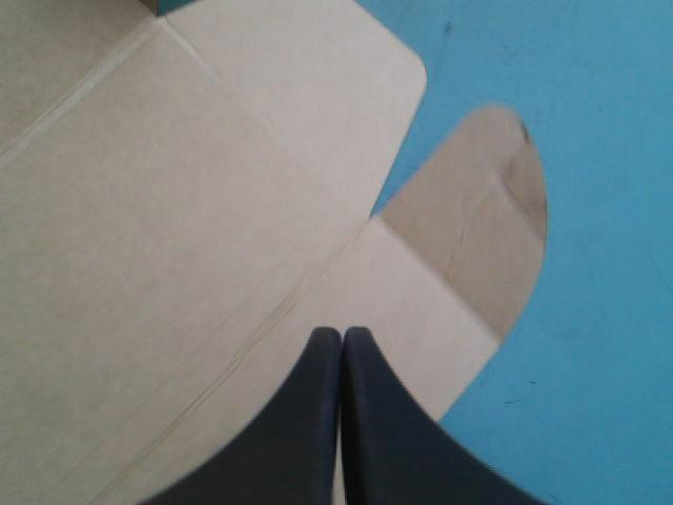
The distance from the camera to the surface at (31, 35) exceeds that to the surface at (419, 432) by 245mm.
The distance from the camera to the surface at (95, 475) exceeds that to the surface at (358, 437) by 181mm.
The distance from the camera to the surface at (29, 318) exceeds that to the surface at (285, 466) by 209mm.
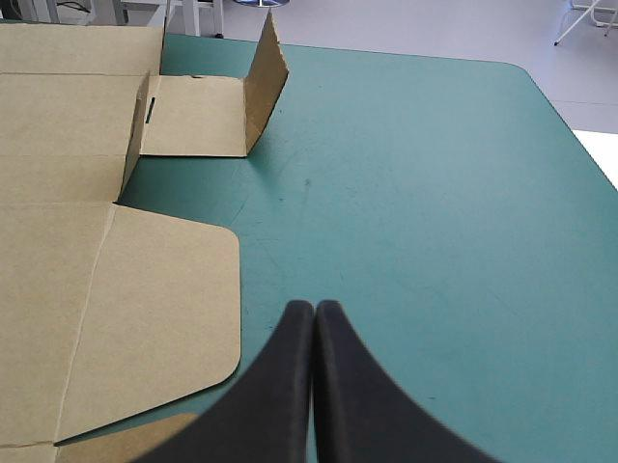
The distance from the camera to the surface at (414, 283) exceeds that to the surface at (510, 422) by 80mm.
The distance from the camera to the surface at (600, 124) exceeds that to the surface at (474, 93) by 1554mm.
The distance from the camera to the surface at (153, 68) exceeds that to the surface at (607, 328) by 278mm.
